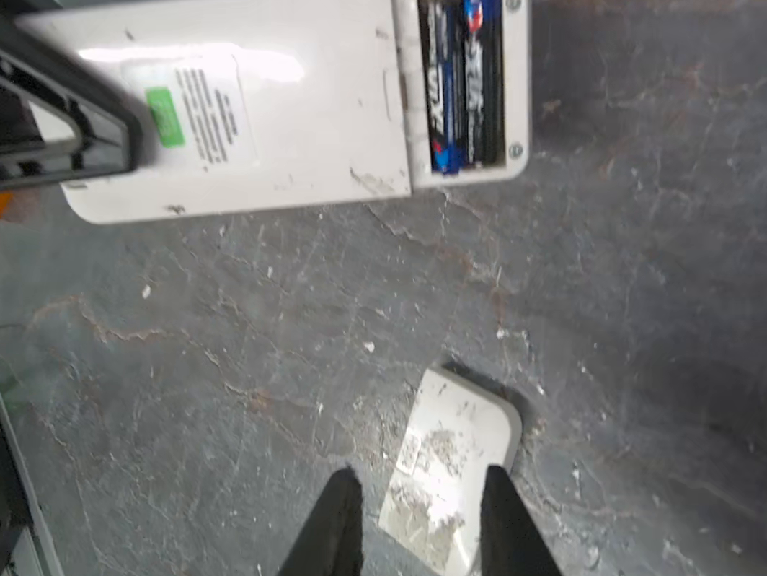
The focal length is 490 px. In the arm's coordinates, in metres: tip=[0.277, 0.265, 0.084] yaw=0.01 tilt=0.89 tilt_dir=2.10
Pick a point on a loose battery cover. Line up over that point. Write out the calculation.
Loose battery cover: at (453, 456)
Where the gripper would land: (537, 448)
Error right in the picture ≈ -0.025 m
Error up in the picture ≈ -0.002 m
Picture right, in the arm's axes = (cos(yaw), sin(yaw)) = (cos(0.01), sin(0.01)) = (1.000, 0.010)
Picture up, in the arm's axes = (-sin(yaw), cos(yaw)) = (-0.010, 1.000)
Move = error right × picture right + error up × picture up = -0.025 × (1.000, 0.010) + (-0.002) × (-0.010, 1.000) = (-0.025, -0.002) m
Target = tip + move = (0.277, 0.265) + (-0.025, -0.002) = (0.252, 0.263) m
Distance to move = √((-0.025)² + (-0.002)²) = 0.025 m
Lined up already (within 0.02 m)? 0.025 ≥ 0.02, so no
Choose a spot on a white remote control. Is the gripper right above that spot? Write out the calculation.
White remote control: at (265, 88)
Where the gripper would land: (537, 448)
Error right in the picture ≈ -0.038 m
Error up in the picture ≈ 0.091 m
Picture right, in the arm's axes = (cos(yaw), sin(yaw)) = (cos(0.01), sin(0.01)) = (1.000, 0.010)
Picture up, in the arm's axes = (-sin(yaw), cos(yaw)) = (-0.010, 1.000)
Move = error right × picture right + error up × picture up = -0.038 × (1.000, 0.010) + 0.091 × (-0.010, 1.000) = (-0.039, 0.091) m
Target = tip + move = (0.277, 0.265) + (-0.039, 0.091) = (0.238, 0.356) m
Distance to move = √((-0.039)² + 0.091²) = 0.099 m
Lined up (within 0.02 m)? 0.099 ≥ 0.02, so no
